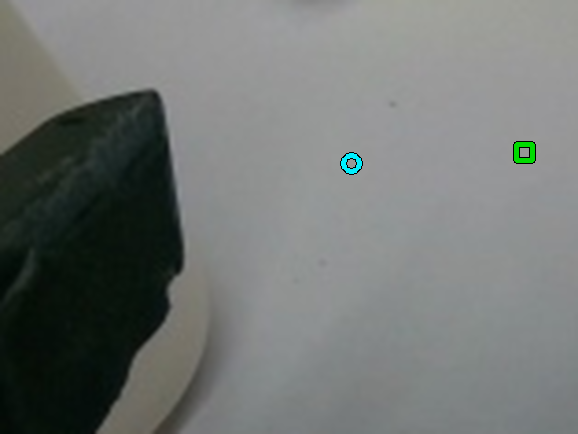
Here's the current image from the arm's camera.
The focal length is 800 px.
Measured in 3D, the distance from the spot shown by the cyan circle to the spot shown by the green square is 0.05 metres.
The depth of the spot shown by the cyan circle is 0.21 metres.
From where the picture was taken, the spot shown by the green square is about 0.19 metres away.
